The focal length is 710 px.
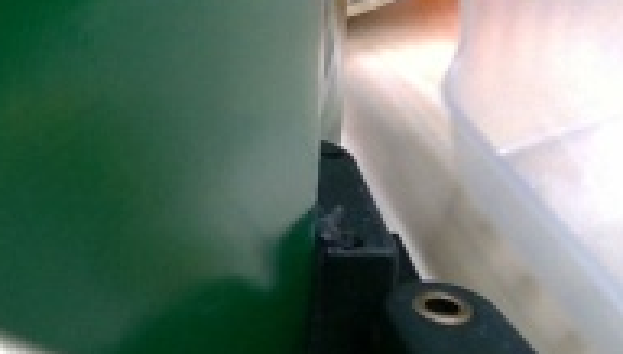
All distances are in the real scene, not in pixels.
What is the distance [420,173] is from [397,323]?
23.2 centimetres

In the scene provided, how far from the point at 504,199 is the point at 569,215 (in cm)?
5.2

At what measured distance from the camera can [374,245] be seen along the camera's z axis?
3.06 inches

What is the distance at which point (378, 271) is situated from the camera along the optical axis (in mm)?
77

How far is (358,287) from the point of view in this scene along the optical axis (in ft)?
0.25

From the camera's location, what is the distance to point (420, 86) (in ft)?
1.12

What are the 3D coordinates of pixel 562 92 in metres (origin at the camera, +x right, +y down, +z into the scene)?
(0.099, -0.034, 0.296)

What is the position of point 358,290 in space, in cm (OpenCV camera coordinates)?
(0.5, 1.2, 7.7)

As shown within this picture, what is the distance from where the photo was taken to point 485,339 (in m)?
0.07

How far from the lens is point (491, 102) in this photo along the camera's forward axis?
28.2cm

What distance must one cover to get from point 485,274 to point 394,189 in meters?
0.05

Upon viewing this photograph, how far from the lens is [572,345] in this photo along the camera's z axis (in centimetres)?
24.1

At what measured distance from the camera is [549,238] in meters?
0.21

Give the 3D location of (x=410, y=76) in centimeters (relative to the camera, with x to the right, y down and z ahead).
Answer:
(4.6, -4.9, 34.7)

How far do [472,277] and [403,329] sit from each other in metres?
0.20

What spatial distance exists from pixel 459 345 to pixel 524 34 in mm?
220

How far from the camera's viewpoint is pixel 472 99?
275mm
